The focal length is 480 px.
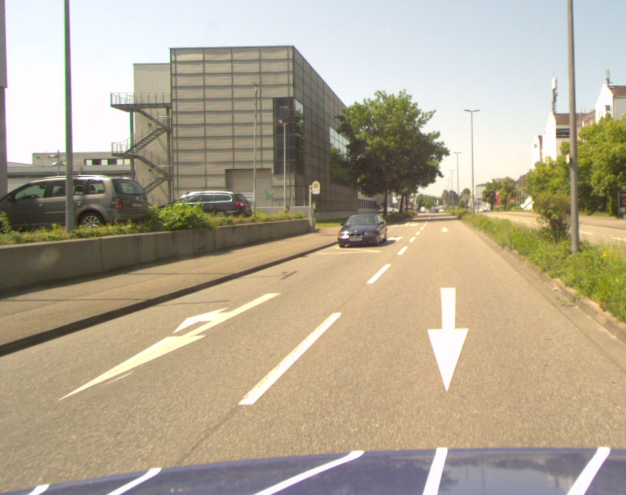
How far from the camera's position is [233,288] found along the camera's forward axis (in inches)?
462

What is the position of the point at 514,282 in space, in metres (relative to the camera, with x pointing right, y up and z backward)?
(4.21, -0.76, -9.38)

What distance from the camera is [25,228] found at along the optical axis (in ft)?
50.5

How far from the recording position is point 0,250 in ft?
36.4

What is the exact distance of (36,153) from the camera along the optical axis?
8960 centimetres

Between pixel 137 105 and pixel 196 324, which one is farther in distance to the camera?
pixel 137 105

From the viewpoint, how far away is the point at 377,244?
19.6 metres

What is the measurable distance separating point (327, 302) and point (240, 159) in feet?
121

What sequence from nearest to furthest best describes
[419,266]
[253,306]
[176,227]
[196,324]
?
[196,324] < [253,306] < [419,266] < [176,227]

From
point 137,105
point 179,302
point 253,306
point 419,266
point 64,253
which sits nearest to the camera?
point 253,306

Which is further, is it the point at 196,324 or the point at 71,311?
the point at 71,311

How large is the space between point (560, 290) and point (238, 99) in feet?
132

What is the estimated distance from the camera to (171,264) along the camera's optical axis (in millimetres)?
15445

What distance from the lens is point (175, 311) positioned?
945 cm

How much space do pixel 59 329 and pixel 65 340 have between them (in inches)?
21.0

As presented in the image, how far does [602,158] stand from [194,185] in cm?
3665

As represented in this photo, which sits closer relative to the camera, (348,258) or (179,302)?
(179,302)

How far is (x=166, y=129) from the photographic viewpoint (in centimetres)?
4714

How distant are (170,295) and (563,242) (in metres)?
9.31

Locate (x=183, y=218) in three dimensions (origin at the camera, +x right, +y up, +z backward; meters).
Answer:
(-3.85, 1.02, -17.12)

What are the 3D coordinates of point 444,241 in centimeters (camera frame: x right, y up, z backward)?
(598, 24, -2072)

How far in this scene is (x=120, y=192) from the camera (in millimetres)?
16161

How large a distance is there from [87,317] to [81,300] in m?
1.63
